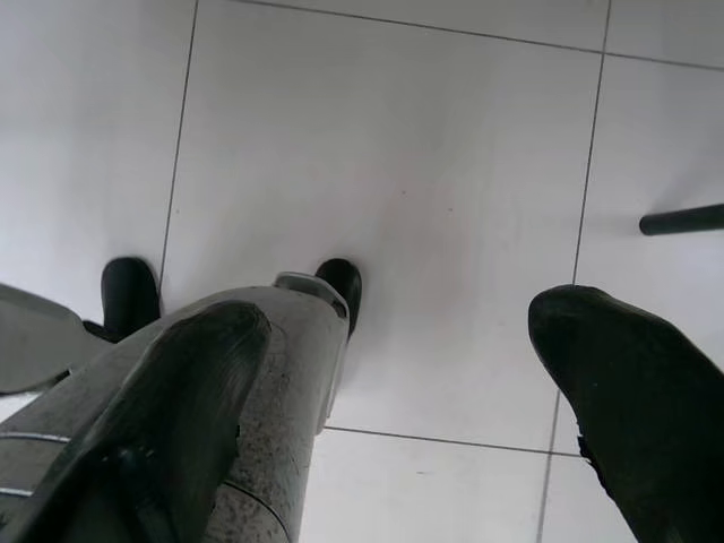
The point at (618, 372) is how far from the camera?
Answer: 2.9 in
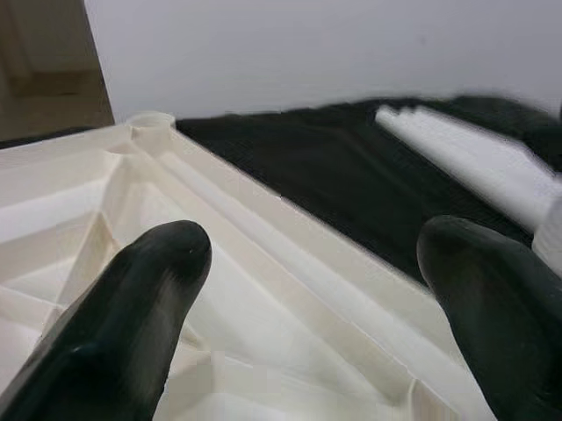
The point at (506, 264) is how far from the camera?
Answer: 2.7 in
